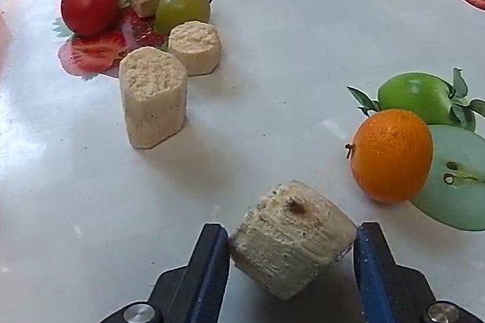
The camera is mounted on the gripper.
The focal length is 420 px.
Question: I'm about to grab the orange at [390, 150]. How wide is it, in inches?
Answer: 1.2 in

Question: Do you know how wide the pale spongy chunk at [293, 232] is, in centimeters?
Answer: 3.2 cm

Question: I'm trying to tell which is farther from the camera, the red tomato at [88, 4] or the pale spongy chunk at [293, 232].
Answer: The red tomato

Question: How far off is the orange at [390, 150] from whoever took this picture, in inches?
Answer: 5.4 in

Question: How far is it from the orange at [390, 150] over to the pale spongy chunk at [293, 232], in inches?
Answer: 1.9 in

